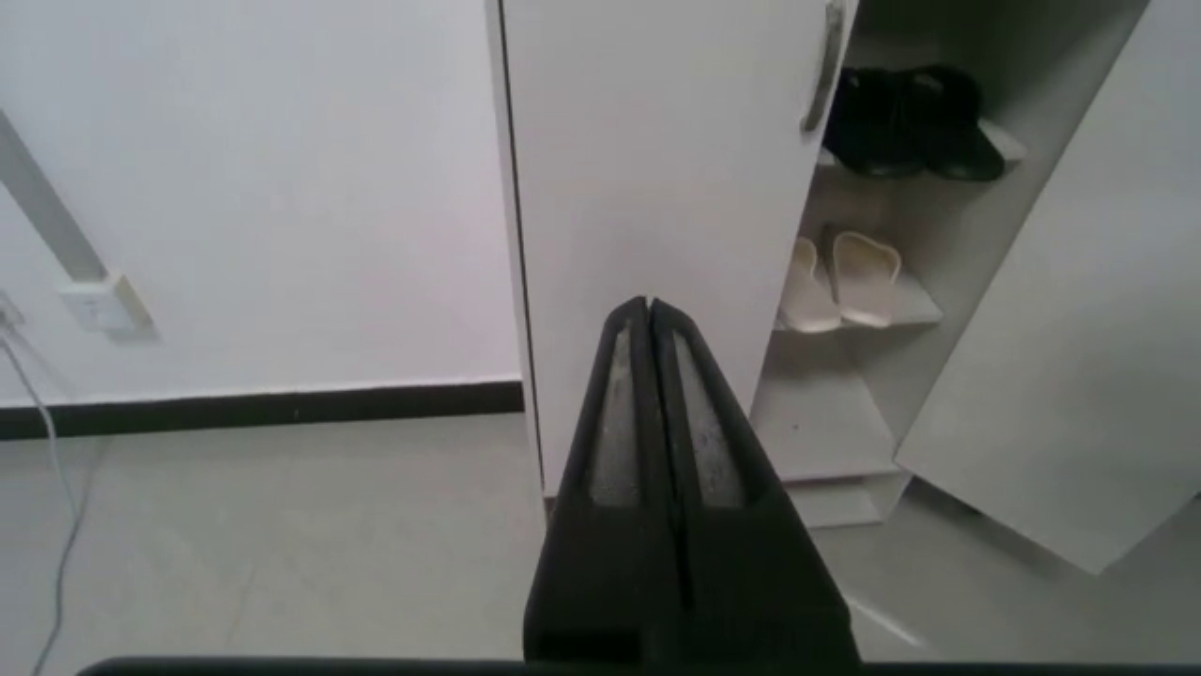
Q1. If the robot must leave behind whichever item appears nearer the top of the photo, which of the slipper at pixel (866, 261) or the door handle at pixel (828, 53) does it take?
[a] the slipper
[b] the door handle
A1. [a]

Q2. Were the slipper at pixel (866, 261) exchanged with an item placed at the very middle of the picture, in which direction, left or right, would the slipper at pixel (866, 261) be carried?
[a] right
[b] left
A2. [b]

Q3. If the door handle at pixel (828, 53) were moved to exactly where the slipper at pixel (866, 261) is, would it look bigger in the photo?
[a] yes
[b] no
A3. [b]

